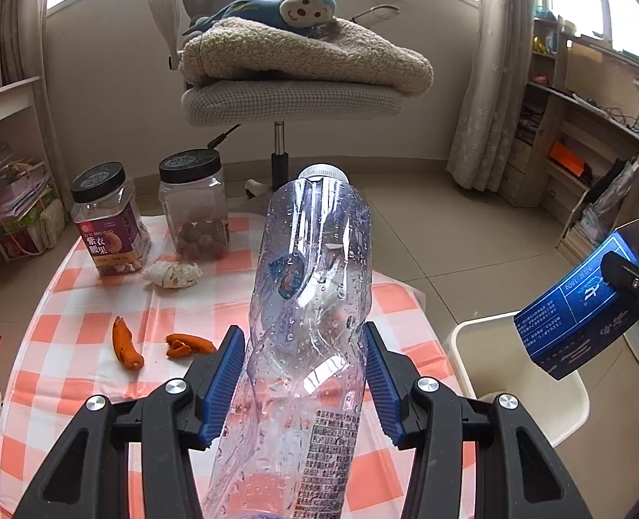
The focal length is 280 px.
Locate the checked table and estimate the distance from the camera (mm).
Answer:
[79,288], 350 mm

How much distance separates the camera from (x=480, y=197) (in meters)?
1.327

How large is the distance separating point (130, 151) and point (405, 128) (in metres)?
1.331

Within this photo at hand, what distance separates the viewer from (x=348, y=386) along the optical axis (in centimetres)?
8.7

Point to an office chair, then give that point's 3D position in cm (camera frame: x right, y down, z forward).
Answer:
(288, 91), at (-4.9, -28.9, 42.3)

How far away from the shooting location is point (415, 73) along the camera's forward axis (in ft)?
1.663

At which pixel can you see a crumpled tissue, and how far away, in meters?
(172,274), 0.360 meters

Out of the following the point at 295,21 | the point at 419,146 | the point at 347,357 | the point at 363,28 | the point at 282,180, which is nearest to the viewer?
the point at 347,357

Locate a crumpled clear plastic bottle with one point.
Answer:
(308, 326)

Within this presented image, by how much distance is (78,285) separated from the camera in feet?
1.165

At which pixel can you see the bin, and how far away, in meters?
(492, 352), 0.413 meters

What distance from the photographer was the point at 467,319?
70.4 centimetres

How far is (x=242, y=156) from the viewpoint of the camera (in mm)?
1217

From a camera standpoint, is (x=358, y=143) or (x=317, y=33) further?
(x=358, y=143)

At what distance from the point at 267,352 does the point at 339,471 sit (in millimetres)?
48

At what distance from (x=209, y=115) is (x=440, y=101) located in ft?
4.285

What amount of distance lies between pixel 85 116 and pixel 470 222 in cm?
176.7

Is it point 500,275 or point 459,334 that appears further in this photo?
point 500,275

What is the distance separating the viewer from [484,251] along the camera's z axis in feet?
3.152

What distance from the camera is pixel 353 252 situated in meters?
0.118

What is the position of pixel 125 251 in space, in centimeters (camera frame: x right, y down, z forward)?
(-29.9, -1.4, 36.3)

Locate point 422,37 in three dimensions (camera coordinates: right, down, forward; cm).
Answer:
(51.9, -106.5, 98.8)
